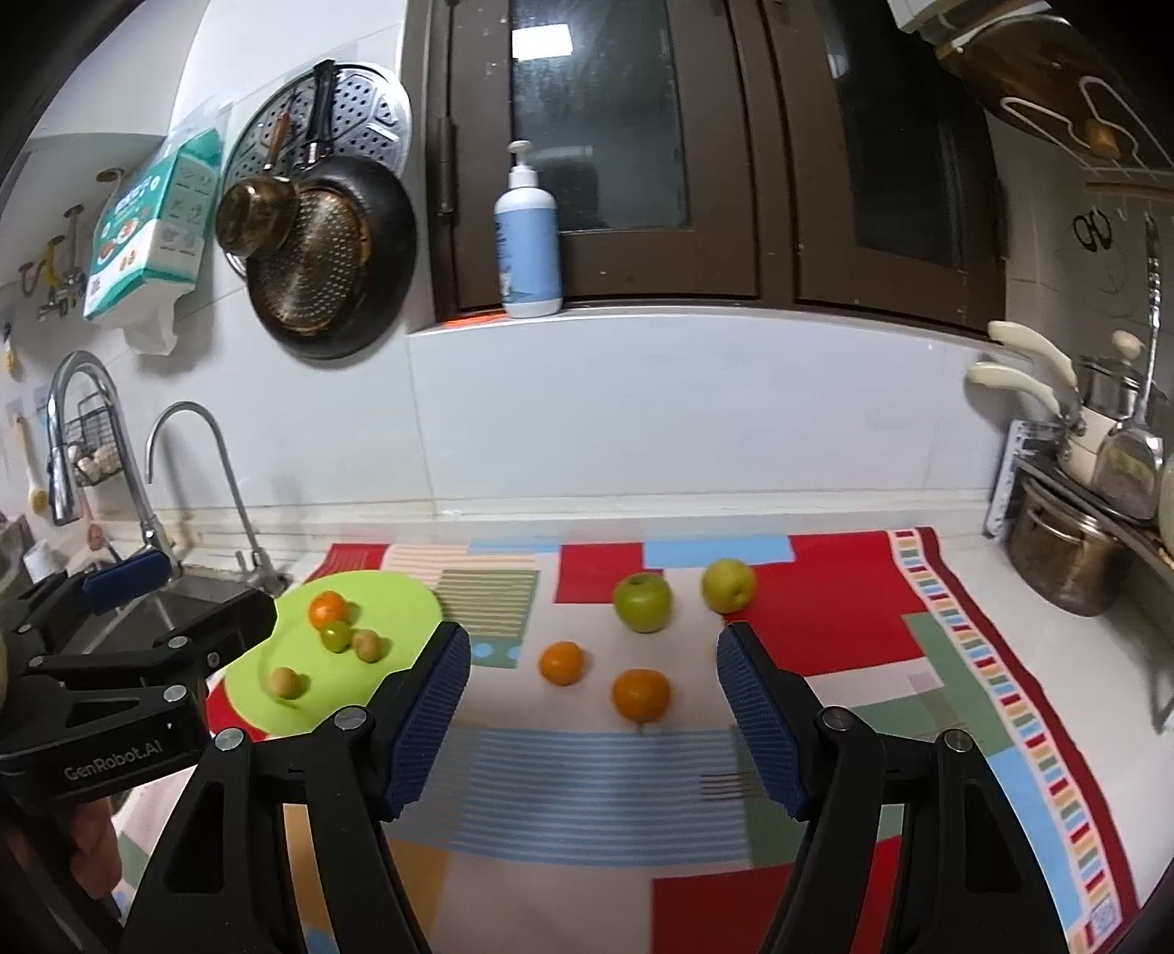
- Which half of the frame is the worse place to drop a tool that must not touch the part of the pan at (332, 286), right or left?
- Left
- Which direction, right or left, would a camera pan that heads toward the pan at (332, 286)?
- Left
